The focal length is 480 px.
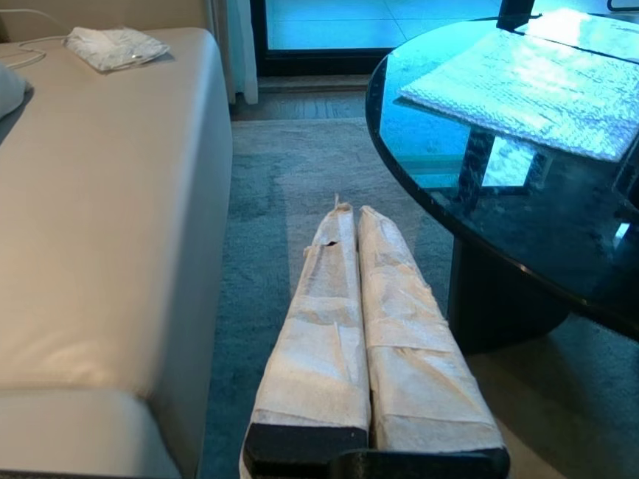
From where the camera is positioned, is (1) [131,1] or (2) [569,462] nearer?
(2) [569,462]

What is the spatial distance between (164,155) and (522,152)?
444mm

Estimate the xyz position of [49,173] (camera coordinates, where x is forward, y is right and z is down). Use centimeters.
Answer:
(54.3, -31.4, -7.6)

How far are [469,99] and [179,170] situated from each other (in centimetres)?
42.9

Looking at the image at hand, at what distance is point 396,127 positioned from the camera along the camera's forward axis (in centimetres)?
64.4

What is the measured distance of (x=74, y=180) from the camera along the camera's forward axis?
53.6cm

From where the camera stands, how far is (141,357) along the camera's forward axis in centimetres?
39.4

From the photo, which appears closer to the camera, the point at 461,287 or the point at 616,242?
the point at 616,242

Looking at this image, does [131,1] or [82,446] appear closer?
[82,446]

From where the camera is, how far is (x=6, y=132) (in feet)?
1.985

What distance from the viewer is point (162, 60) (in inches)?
30.84

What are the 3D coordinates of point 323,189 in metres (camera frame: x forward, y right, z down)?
(1.285, 0.011, -0.135)

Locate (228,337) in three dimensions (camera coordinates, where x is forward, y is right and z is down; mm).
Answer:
(916, -176, 190)

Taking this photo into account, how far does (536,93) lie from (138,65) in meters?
0.623

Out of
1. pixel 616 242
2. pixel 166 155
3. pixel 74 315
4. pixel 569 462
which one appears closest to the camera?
pixel 74 315

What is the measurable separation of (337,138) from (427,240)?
51.7 cm

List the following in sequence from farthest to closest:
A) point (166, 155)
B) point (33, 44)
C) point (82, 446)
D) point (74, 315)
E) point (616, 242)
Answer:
point (33, 44), point (166, 155), point (616, 242), point (74, 315), point (82, 446)

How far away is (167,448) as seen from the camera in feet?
1.327

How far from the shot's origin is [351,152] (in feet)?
4.679

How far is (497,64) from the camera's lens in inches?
31.64

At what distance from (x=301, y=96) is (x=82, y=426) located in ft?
4.950

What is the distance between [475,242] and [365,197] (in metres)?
0.788

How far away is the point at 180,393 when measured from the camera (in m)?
0.441
